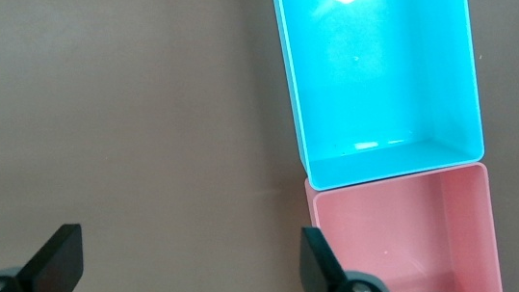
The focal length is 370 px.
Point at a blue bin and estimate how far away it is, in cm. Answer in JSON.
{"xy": [372, 7], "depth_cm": 57.8}
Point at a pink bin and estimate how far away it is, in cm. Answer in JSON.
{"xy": [419, 230], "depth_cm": 61.3}
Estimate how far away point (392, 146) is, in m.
0.597
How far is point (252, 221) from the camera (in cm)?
61.7
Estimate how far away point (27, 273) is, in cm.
11.5
